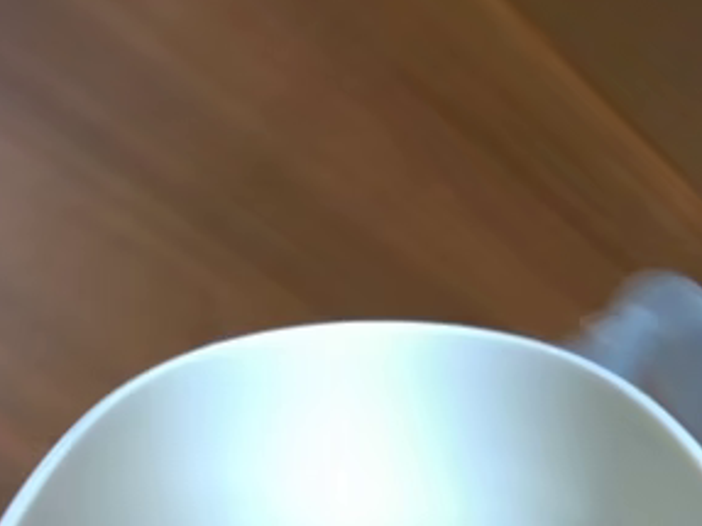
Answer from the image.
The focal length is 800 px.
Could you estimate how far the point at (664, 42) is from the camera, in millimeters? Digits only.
459
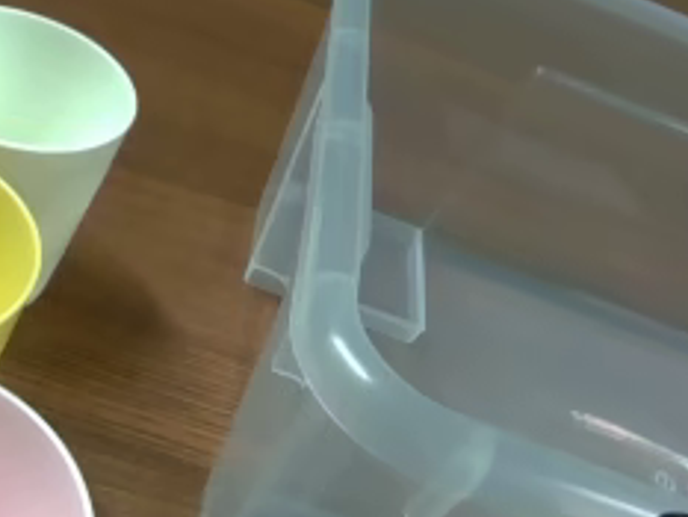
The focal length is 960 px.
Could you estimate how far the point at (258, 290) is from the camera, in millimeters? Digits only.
376
